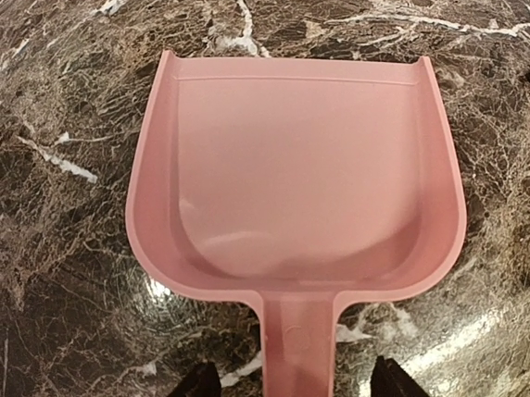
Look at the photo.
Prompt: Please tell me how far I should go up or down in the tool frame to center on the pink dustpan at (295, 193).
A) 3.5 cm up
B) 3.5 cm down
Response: A) 3.5 cm up

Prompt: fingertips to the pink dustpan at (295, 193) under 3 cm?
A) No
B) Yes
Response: A) No

